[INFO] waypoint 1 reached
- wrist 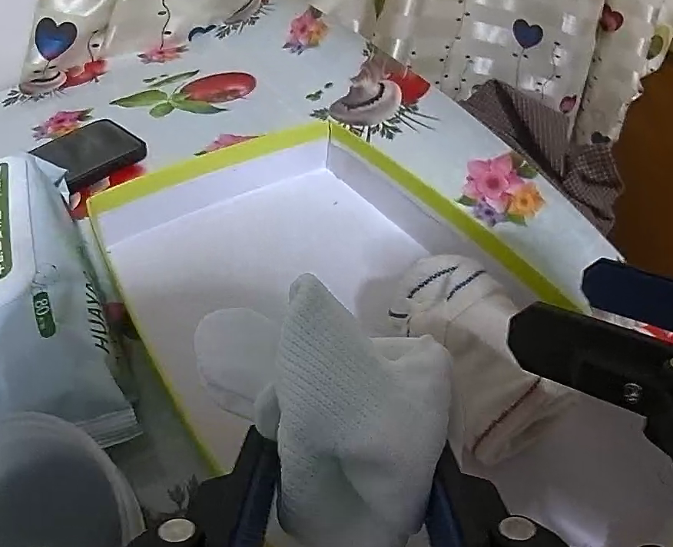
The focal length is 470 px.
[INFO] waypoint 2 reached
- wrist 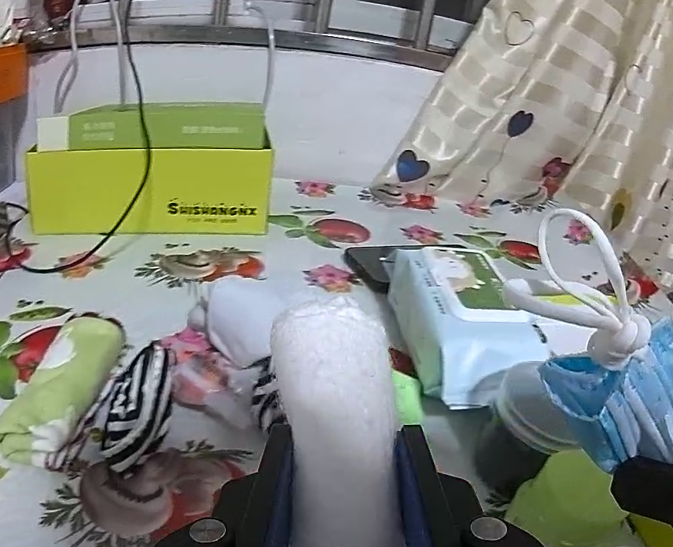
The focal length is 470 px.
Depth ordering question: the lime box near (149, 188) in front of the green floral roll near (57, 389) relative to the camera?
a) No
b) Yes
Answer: a
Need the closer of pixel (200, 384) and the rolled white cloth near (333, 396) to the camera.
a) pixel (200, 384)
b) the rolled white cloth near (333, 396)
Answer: b
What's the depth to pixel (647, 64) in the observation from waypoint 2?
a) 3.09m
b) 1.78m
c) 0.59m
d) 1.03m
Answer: c
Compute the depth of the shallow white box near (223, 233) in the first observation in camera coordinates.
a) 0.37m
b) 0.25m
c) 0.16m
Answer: b
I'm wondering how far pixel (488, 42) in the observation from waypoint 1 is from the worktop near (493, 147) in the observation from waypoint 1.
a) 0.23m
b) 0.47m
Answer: b
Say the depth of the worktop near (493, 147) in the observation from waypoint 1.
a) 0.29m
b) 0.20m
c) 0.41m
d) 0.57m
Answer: a
